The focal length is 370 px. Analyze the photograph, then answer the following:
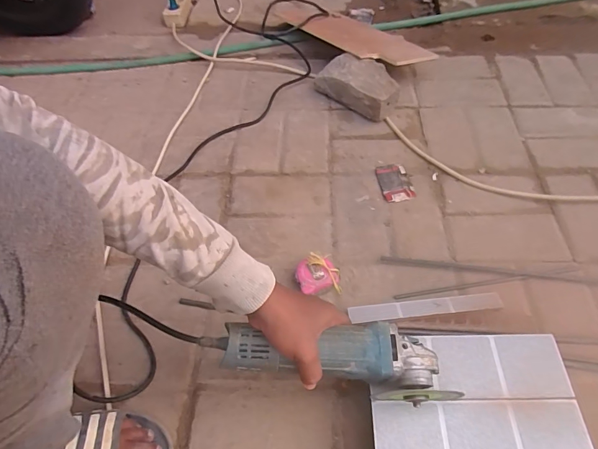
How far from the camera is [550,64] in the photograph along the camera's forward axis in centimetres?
101.9

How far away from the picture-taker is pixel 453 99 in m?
0.933

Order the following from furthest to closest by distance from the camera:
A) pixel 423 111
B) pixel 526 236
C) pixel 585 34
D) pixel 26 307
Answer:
pixel 585 34 → pixel 423 111 → pixel 526 236 → pixel 26 307

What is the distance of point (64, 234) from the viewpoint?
0.775ft

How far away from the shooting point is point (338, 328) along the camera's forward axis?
428mm

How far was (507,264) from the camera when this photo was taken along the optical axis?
64.3cm

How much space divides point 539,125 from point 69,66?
1242 millimetres

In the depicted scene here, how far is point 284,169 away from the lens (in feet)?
2.686

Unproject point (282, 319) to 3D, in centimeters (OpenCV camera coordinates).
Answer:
(-1.6, 9.9, 38.1)

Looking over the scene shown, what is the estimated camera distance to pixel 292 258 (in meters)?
0.687

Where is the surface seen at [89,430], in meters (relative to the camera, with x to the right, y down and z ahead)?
(-0.269, 0.266, 0.479)

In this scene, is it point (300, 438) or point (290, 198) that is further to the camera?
point (290, 198)

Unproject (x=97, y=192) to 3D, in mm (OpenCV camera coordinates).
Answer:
(-165, -25, 317)

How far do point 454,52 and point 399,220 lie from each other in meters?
0.623

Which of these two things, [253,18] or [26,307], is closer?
[26,307]

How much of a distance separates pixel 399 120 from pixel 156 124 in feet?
1.916

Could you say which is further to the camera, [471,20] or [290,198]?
[471,20]

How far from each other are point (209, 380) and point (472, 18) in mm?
1216

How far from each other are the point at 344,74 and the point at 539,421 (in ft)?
2.506

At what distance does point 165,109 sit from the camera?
97.1 cm

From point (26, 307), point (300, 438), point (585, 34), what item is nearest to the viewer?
point (26, 307)

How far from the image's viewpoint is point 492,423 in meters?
0.428

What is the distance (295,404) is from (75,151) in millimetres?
426
